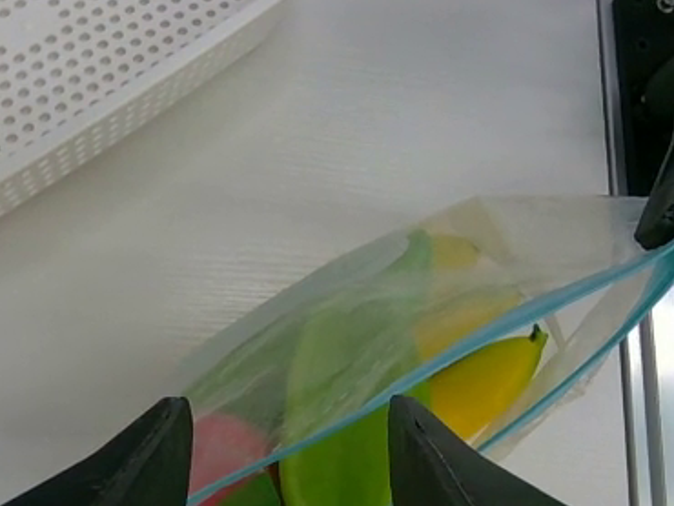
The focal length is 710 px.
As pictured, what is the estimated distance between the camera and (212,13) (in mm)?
484

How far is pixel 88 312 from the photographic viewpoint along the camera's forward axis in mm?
400

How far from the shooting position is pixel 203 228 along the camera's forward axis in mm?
434

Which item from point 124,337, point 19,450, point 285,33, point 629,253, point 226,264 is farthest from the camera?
point 285,33

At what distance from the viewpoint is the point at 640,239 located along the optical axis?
0.180 meters

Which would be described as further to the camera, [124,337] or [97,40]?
[97,40]

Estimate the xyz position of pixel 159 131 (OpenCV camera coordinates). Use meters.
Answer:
(-0.112, -0.076, 0.449)

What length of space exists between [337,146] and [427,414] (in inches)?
13.95

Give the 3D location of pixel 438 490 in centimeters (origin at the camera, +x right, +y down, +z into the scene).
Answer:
(1.4, 3.4, 9.9)

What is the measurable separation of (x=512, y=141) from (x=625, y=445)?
21.4cm

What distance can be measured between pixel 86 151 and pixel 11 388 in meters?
0.140

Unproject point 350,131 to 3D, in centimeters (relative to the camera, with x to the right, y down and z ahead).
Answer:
(0.8, -7.9, 48.1)

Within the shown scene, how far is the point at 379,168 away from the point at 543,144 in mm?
122

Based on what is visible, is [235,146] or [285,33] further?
[285,33]

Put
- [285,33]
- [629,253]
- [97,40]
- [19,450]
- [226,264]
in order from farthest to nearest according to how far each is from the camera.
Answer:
[285,33]
[97,40]
[226,264]
[19,450]
[629,253]

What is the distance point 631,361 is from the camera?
1.547 ft

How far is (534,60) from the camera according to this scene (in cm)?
53.6

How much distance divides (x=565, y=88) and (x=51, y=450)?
42.2cm

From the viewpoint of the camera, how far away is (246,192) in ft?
1.472

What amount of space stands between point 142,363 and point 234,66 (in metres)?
0.206

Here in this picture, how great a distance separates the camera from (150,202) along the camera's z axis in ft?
1.417

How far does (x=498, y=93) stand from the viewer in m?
0.518

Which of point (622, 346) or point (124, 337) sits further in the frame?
point (622, 346)
